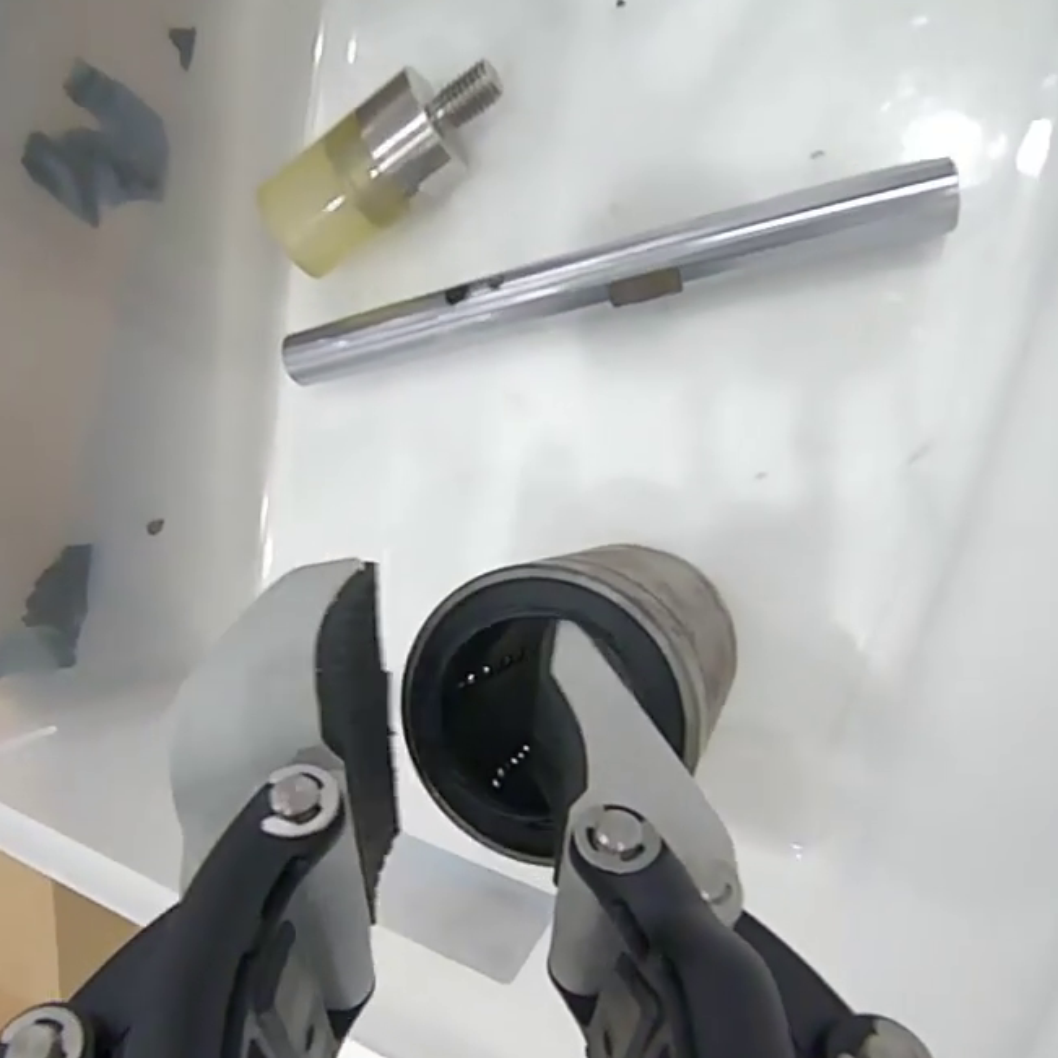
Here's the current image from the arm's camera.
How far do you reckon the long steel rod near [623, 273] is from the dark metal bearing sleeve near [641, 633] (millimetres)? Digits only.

92

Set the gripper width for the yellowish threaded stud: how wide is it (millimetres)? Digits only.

24

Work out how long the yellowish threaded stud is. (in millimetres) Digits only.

64

